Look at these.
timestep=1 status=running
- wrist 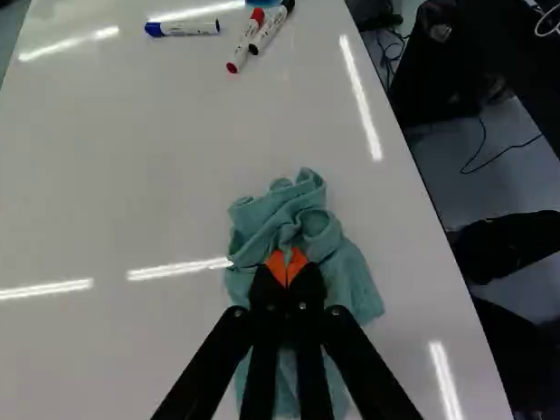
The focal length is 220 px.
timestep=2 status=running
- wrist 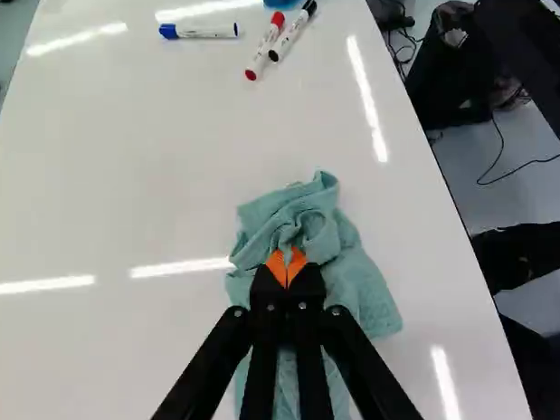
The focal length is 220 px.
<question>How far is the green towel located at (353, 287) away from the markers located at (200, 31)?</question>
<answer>around 40.9 cm</answer>
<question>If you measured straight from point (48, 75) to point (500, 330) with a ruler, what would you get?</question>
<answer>around 67.7 cm</answer>
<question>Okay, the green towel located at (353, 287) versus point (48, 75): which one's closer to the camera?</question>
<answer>the green towel located at (353, 287)</answer>
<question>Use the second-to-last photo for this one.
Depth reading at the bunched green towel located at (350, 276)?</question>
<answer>around 19.3 cm</answer>
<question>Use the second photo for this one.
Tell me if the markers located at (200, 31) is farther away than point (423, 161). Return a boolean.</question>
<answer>true</answer>
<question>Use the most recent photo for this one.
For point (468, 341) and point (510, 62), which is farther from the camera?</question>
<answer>point (510, 62)</answer>
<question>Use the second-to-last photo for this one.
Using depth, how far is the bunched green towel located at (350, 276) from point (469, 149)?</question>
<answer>around 134.9 cm</answer>
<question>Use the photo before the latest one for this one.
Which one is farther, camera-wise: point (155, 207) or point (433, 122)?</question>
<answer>point (433, 122)</answer>
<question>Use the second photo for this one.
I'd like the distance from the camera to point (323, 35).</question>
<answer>around 32.4 cm</answer>
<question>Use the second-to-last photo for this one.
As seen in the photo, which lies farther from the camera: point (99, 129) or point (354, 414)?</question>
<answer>point (99, 129)</answer>
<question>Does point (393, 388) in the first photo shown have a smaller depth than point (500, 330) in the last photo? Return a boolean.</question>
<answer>true</answer>
